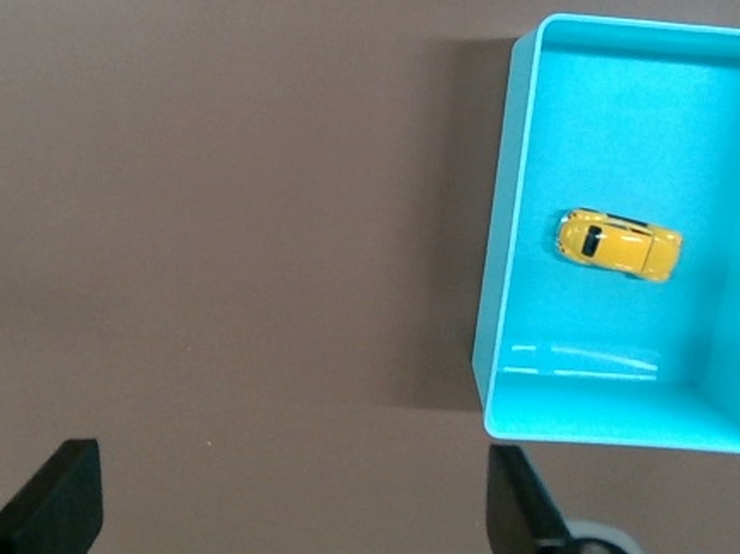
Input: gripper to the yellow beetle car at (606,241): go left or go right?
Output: Right.
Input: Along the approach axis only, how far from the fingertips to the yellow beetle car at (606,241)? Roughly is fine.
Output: 38 cm.
